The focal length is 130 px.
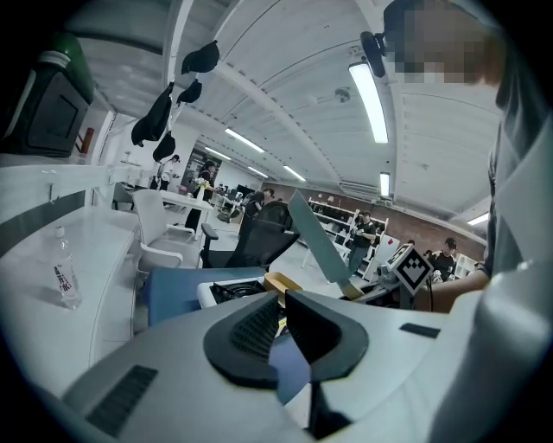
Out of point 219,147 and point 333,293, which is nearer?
point 333,293

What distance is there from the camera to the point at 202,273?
570 mm

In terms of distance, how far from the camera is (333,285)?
8.118 feet

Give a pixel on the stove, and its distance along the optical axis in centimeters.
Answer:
[232,289], 44.9 centimeters

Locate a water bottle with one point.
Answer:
(65, 277)

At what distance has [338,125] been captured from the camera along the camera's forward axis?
1959mm

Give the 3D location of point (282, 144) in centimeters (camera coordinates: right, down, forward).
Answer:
(11.5, -235.5, 351.4)

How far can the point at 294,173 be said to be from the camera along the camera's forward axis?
15.240 ft

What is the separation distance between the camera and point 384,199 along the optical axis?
354.6cm

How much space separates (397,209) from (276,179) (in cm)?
467.7

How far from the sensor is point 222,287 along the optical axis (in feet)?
1.361

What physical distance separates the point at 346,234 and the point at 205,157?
6.161m

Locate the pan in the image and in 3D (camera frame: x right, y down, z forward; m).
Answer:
(317,237), at (0.068, 0.023, 0.219)

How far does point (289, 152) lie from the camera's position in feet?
12.691

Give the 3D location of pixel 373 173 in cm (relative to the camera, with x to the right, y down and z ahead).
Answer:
(260.9, -138.7, 296.1)

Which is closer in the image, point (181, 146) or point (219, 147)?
point (181, 146)

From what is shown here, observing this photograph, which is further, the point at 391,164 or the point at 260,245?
the point at 391,164

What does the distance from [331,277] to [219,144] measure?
5990 mm

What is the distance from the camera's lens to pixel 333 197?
4.759m

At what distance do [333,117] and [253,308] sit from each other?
2.796 metres
